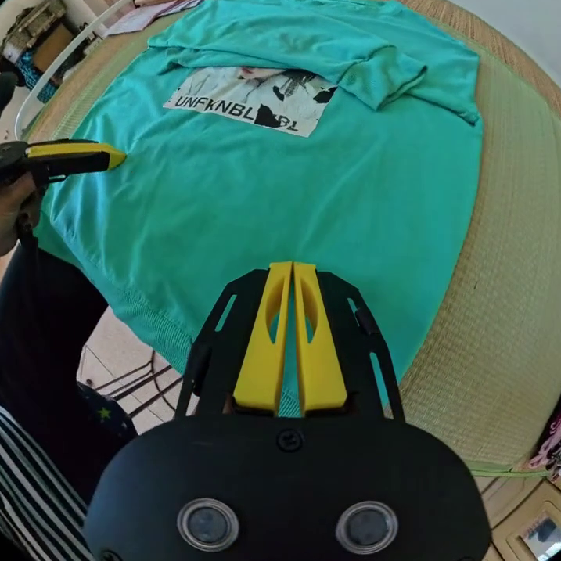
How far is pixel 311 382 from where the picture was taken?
0.215ft

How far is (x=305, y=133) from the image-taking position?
0.713ft

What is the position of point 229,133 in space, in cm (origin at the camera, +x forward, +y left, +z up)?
(23.1, 6.5, 18.0)

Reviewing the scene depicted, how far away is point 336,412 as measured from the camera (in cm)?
6.0

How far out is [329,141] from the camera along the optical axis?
0.696 ft

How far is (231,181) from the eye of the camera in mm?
225

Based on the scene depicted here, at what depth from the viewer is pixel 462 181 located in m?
0.184

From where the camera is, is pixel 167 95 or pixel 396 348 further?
pixel 167 95

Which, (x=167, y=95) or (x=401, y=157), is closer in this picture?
(x=401, y=157)

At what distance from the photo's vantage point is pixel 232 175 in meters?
0.225

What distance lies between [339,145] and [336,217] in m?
0.087

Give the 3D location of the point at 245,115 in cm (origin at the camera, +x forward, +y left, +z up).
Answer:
(23.1, 4.7, 20.9)

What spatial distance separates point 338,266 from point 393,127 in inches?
7.34

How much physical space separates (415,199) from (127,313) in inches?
13.76

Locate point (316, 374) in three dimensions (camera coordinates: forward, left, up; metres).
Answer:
(0.068, -0.011, -0.031)

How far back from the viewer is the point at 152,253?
224mm

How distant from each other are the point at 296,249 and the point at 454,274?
0.175 metres

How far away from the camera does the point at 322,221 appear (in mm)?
208

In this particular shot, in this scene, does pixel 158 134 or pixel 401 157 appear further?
pixel 158 134

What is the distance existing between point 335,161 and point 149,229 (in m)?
0.224

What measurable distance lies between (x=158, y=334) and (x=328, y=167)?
0.257 meters
